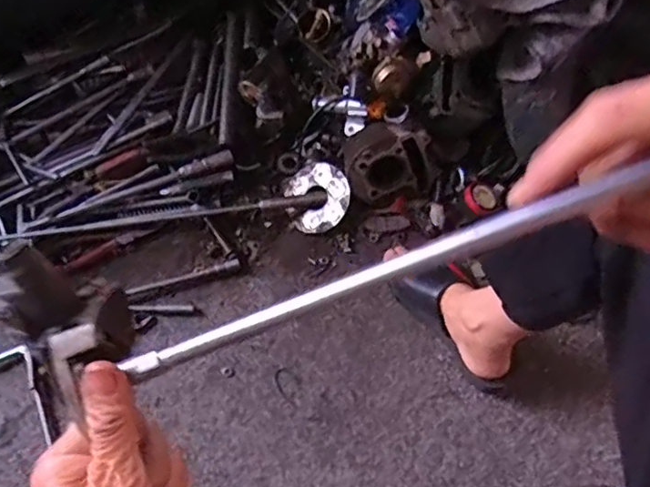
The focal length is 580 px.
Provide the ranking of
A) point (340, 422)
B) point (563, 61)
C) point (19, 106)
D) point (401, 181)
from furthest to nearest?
point (19, 106)
point (401, 181)
point (340, 422)
point (563, 61)

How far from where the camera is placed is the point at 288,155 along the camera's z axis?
2.984ft

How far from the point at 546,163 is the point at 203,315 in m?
0.67

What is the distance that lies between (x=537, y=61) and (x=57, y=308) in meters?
0.61

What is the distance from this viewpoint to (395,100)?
0.82 meters

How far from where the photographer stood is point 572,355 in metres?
0.78

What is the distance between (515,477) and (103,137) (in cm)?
75.7

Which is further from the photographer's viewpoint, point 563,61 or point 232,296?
point 232,296

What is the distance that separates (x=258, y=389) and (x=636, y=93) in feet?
2.15

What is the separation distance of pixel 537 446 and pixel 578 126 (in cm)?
63.9

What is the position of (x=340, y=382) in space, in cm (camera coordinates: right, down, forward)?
(2.0, 18.7, 77.6)

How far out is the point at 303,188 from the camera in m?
0.88

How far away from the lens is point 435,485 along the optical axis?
71.9cm

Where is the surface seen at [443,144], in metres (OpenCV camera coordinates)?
(0.175, -0.146, 0.855)

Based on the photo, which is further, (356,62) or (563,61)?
(356,62)

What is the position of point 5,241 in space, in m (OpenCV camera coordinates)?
(-0.453, -0.003, 0.823)

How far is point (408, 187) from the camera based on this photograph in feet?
2.78

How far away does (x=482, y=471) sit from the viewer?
72.7 cm

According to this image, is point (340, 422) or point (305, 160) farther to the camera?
point (305, 160)

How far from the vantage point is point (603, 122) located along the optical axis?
0.648ft

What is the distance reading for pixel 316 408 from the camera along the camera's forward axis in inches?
30.11

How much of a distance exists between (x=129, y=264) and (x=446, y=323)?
468 mm

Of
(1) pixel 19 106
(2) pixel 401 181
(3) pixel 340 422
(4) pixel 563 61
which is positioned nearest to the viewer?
(4) pixel 563 61
